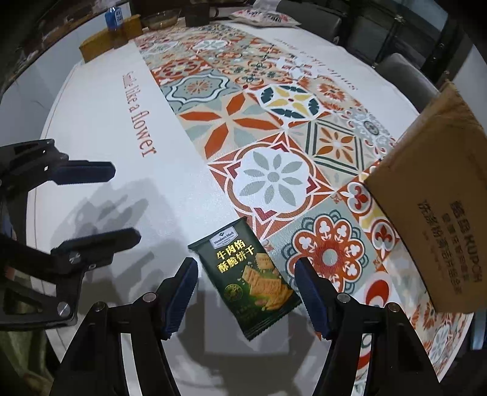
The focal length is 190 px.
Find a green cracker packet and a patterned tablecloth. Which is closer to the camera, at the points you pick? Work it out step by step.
Green cracker packet: pixel (248, 279), depth ~ 13.4 cm
Patterned tablecloth: pixel (268, 180), depth ~ 17.7 cm
Compare the depths: 13.4 < 17.7
Answer: green cracker packet
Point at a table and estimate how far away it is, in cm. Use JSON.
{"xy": [100, 122], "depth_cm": 20.1}
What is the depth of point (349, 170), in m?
0.192
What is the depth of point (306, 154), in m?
0.193
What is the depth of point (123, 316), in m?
0.063
